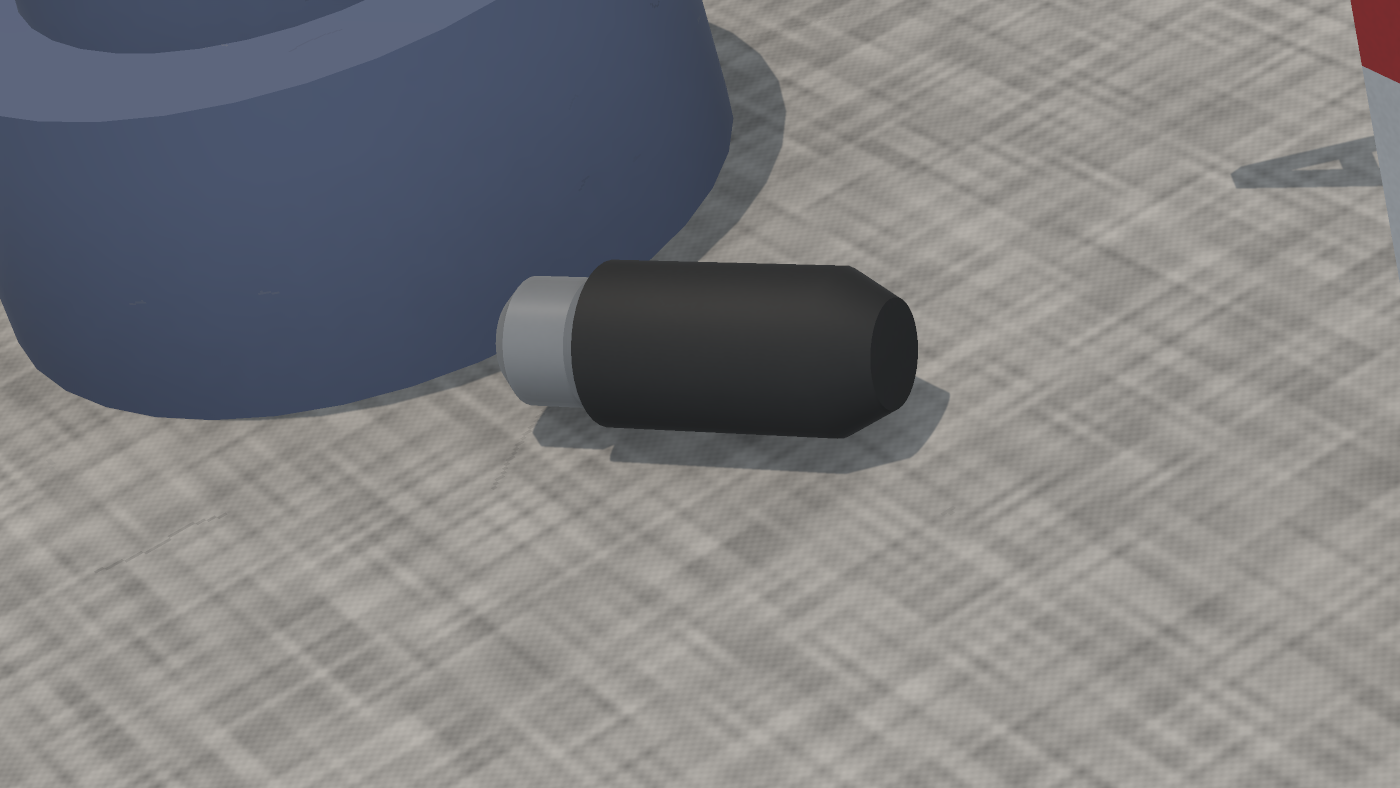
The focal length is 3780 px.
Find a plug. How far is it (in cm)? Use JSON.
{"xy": [712, 347], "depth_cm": 46.9}
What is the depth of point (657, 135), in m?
0.522
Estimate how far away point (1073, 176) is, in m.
0.515
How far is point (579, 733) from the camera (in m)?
0.439
